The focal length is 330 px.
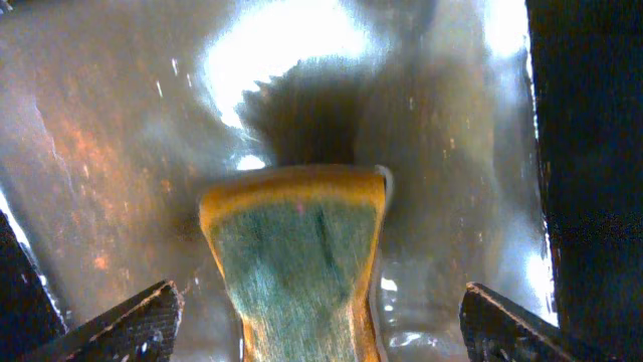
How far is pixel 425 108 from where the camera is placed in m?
0.103

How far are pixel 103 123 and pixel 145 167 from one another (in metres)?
0.018

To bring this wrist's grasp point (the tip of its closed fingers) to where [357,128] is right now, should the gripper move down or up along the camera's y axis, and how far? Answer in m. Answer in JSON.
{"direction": "up", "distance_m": 0.051}

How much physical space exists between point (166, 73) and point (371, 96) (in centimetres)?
6.3

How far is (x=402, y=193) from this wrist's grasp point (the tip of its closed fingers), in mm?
44

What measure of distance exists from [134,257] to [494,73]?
134 mm

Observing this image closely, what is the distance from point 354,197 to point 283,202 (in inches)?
0.76

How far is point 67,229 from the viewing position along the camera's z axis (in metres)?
0.109

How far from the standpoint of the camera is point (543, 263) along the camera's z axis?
0.114m

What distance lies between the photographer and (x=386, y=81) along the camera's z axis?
101 mm

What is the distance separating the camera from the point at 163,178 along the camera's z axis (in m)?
0.106

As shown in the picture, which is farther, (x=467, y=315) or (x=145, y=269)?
(x=145, y=269)

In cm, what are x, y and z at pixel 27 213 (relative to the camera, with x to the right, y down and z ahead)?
(-9.7, 1.1, 10.7)

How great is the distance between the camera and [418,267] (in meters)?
0.117

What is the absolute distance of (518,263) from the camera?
116mm

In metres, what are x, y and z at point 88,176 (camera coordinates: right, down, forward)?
(-0.075, -0.001, 0.105)

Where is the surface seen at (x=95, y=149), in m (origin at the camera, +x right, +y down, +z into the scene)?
(-0.071, -0.010, 0.103)

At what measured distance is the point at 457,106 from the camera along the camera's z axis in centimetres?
10.3

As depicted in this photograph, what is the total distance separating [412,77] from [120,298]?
126 millimetres

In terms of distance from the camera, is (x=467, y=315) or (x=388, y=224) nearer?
(x=467, y=315)

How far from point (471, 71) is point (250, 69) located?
0.068 metres

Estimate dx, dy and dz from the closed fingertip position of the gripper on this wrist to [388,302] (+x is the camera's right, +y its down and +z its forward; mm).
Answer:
(26, 10, 26)

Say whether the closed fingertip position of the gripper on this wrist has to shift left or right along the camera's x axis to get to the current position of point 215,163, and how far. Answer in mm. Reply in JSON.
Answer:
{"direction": "left", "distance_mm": 33}

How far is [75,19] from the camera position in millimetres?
94
